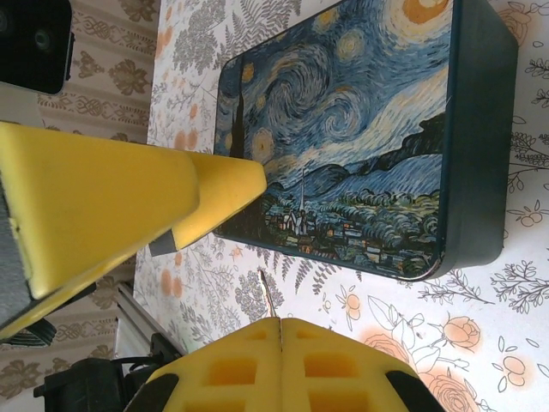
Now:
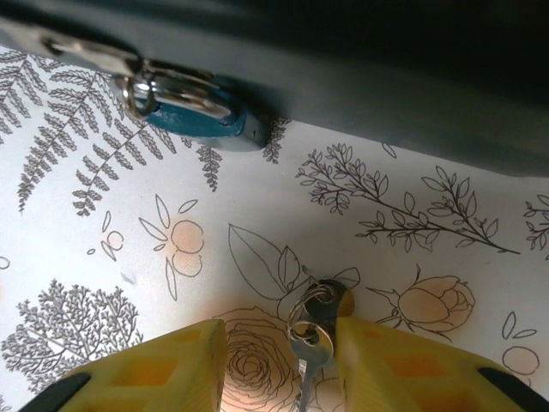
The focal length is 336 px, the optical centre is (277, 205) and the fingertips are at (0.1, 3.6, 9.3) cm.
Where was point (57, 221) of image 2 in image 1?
[307, 297]
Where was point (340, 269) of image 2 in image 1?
[414, 314]
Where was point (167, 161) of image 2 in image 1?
[343, 270]
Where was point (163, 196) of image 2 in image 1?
[343, 284]
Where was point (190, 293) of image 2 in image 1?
[356, 328]
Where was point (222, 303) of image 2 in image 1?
[369, 332]
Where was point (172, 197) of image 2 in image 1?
[346, 285]
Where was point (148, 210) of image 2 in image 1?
[338, 291]
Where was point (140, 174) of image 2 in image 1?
[334, 276]
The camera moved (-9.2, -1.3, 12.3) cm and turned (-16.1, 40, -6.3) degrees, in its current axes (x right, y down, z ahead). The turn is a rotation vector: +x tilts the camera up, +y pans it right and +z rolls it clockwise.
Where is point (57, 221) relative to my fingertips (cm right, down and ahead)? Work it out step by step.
Same point in image 1: (307, 297)
Lens distortion: small
Without the rotation = (307, 297) rotated by (16.1, -40, 6.3) degrees = (38, 194)
Parallax in y = 194 - 221 = -27 px
Pixels from centre = 194 - 205 = -11 px
Depth = (focal length * move down - pixels from centre * move ahead) / parallax = (336 * (-1.3) - (-11) * 12.3) / (-27) = (-436.8 - (-135.3)) / (-27) = -301.5 / (-27) = 11.2 cm
Right of the camera = (x - centre x) * depth / focal length = (57 - 277) * 11.2 / 336 = -7.3 cm
Down from the camera = (y - centre y) * depth / focal length = (221 - 205) * 11.2 / 336 = 0.5 cm
Offset = (right, down, depth) - fingertips = (-7.3, 0.5, 11.2) - (0.1, 3.6, 9.3) = (-7.4, -3.1, 1.9) cm
Between the fingers? no
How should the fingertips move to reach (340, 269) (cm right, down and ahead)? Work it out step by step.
Same point in image 1: (414, 314)
Lens distortion: small
Without the rotation = (414, 314) rotated by (16.1, -40, 6.3) degrees = (160, 212)
Parallax in x = 160 - 340 = -180 px
Pixels from centre = 160 - 277 = -117 px
Depth = (focal length * move right - pixels from centre * move ahead) / parallax = (336 * (-9.2) - (-117) * 12.3) / (-180) = (-3091.2 - (-1439.1)) / (-180) = -1652.1 / (-180) = 9.2 cm
Right of the camera = (x - centre x) * depth / focal length = (340 - 277) * 9.2 / 336 = 1.7 cm
Down from the camera = (y - centre y) * depth / focal length = (269 - 205) * 9.2 / 336 = 1.8 cm
Offset = (right, down, depth) - fingertips = (1.7, 1.8, 9.2) - (0.1, 3.6, 9.3) = (1.6, -1.8, -0.1) cm
Between the fingers? maybe
